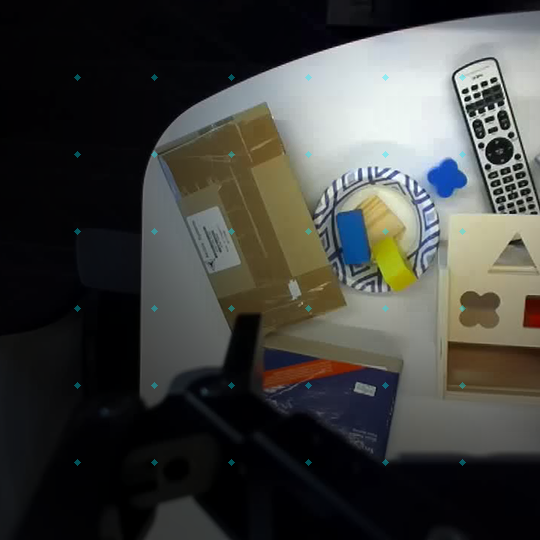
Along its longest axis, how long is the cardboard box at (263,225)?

25.2 cm or so.

